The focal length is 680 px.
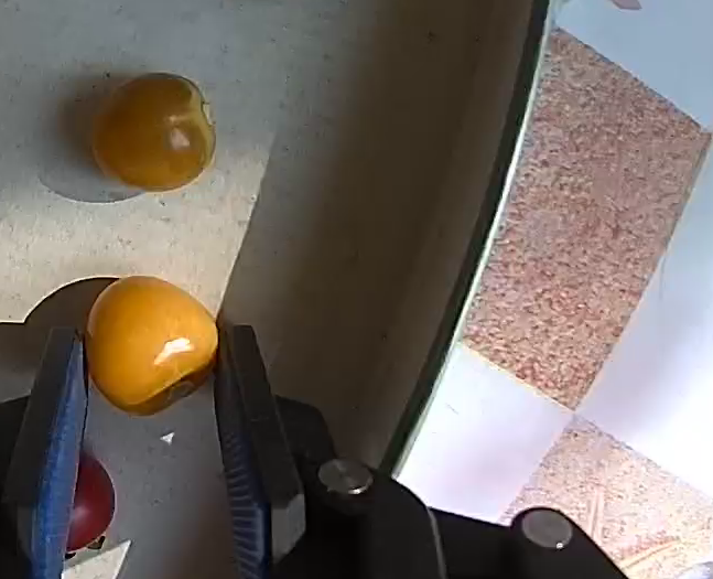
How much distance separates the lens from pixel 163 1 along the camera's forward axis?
0.392 ft

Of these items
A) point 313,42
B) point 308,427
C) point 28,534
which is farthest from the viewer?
point 313,42

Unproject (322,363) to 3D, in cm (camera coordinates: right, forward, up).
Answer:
(-0.6, 13.3, -1.4)

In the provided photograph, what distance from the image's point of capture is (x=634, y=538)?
0.147m

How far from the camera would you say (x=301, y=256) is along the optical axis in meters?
0.129

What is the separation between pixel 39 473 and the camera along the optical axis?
0.255 ft

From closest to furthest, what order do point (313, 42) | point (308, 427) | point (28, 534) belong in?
point (28, 534) → point (308, 427) → point (313, 42)

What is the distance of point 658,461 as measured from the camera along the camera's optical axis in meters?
0.144

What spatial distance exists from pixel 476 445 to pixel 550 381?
2.0 cm

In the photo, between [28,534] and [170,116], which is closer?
[28,534]

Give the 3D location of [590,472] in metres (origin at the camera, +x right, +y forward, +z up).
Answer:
(0.054, 0.143, -0.041)

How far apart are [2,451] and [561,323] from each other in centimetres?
10.7

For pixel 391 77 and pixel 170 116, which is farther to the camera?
pixel 391 77

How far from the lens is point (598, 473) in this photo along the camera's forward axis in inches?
5.64

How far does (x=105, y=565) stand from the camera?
136 millimetres

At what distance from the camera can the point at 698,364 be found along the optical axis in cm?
14.2

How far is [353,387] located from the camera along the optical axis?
0.134 m

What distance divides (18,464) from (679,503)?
0.144 metres

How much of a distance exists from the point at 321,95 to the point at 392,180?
0.021m

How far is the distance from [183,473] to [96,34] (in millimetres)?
91

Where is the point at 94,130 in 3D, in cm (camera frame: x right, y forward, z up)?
(-4.6, 11.2, 2.8)

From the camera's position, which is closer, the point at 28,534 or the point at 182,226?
the point at 28,534

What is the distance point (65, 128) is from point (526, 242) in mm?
95
